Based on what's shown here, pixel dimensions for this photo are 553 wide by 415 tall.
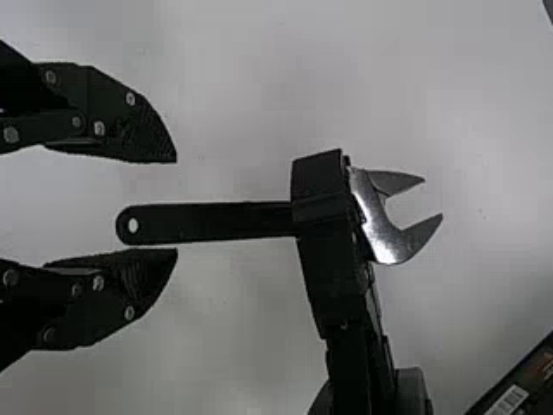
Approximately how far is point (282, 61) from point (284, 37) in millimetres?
18

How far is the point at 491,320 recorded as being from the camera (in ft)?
1.213

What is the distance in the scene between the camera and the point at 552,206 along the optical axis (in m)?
0.370

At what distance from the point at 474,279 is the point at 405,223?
0.100 metres

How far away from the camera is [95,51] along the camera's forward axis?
25.9 centimetres

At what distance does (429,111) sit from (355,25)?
99 millimetres

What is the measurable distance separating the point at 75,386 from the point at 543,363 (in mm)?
426

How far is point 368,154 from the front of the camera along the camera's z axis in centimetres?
31.5

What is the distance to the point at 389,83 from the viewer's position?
0.312 meters

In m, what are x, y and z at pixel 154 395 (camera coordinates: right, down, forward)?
(-0.095, 0.148, 0.299)

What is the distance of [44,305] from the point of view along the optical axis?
0.393ft

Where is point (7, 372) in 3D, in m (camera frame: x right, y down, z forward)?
(-0.189, 0.116, 0.272)

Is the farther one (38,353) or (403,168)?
(403,168)

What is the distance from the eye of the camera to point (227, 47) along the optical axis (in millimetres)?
278

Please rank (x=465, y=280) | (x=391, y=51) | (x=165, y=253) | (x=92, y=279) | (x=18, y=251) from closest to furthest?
(x=92, y=279) < (x=165, y=253) < (x=18, y=251) < (x=391, y=51) < (x=465, y=280)

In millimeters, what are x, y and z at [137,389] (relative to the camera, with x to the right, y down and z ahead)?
(-107, 141, 295)

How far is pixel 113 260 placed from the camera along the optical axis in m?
0.152

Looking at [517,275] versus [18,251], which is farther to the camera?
[517,275]

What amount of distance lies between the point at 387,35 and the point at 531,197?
0.220 meters

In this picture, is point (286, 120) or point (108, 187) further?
point (286, 120)

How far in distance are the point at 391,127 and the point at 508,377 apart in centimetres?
29.2

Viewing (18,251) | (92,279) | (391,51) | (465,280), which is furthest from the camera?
(465,280)

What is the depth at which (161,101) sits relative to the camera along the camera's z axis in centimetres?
27.2
